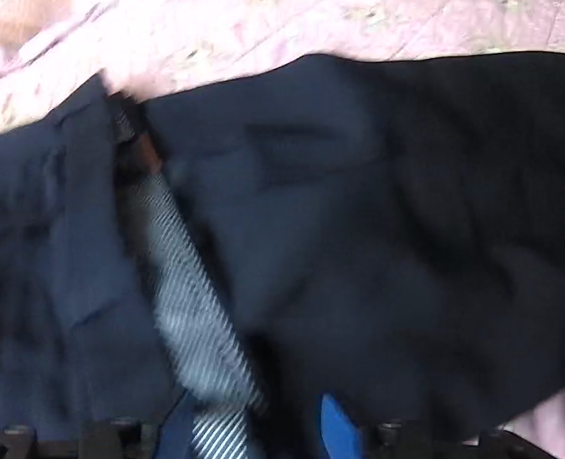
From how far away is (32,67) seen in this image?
16.78 inches

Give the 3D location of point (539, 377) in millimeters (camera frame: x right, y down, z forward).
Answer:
(115, 61, 181)

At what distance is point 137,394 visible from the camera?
0.182 meters

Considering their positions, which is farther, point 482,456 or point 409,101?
point 409,101

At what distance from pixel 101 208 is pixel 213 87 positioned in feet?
0.436

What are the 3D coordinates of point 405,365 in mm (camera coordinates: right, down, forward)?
(52, 56, 190)

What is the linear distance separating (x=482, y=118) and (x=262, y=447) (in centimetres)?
24.8

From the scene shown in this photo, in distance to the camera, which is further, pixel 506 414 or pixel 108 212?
pixel 108 212

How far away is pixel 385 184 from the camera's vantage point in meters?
0.253

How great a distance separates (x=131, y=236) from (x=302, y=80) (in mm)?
160

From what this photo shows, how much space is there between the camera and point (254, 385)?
177 millimetres

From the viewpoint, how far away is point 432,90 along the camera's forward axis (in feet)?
1.015

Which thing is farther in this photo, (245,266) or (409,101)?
(409,101)

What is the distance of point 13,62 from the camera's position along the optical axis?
0.426m

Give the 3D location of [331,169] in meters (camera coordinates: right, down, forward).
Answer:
(0.027, -0.034, 0.265)

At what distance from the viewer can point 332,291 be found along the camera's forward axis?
213 millimetres

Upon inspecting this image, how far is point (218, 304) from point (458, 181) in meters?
0.149

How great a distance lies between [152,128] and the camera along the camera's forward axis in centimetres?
31.4

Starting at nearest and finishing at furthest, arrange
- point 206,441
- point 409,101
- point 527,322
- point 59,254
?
point 206,441 < point 527,322 < point 59,254 < point 409,101

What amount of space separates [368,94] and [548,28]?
11.09 inches

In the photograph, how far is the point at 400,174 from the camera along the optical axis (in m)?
0.257

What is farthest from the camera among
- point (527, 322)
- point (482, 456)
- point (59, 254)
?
point (59, 254)
